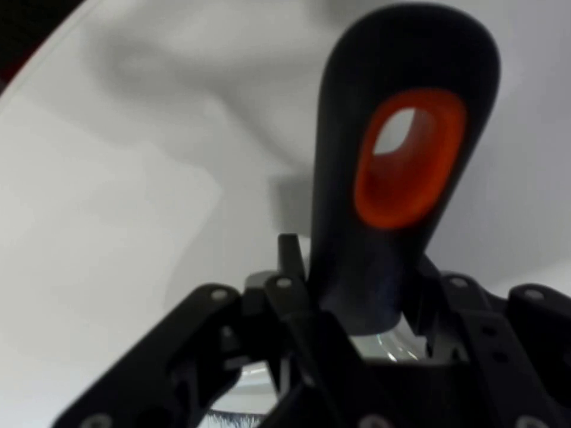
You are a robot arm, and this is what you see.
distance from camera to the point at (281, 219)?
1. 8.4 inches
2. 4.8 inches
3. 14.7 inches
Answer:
1
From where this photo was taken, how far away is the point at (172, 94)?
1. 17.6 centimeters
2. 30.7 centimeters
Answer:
1
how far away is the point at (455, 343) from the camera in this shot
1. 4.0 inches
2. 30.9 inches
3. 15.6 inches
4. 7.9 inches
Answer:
1
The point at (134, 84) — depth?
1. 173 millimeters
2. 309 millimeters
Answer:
1
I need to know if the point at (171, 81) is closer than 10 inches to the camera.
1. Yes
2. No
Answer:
1
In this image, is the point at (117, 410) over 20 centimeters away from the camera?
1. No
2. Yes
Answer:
1
